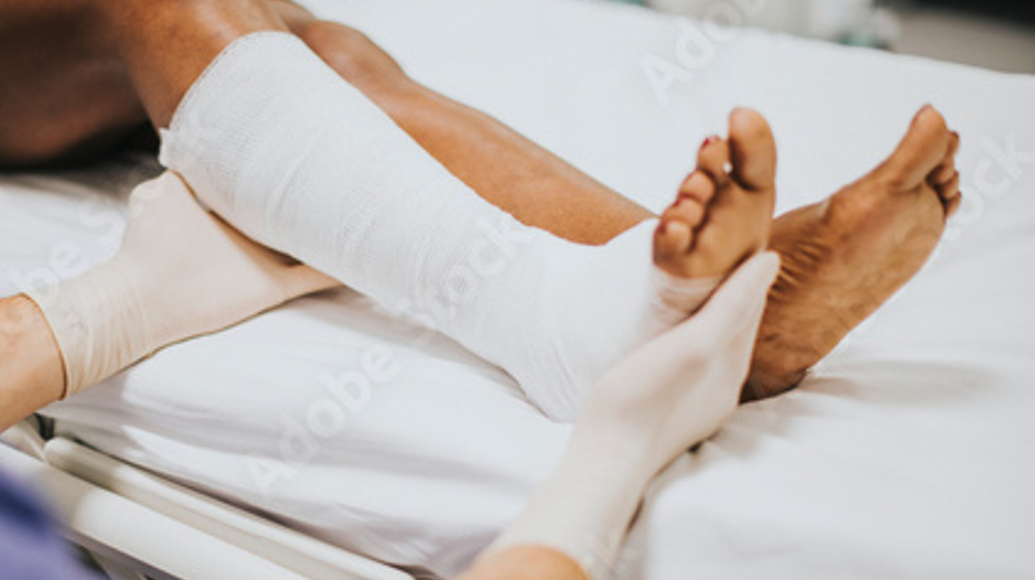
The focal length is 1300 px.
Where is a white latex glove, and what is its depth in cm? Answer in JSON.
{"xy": [645, 423], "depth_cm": 63.6}
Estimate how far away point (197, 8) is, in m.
0.784
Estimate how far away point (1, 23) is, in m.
0.851
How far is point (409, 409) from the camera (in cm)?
70.7
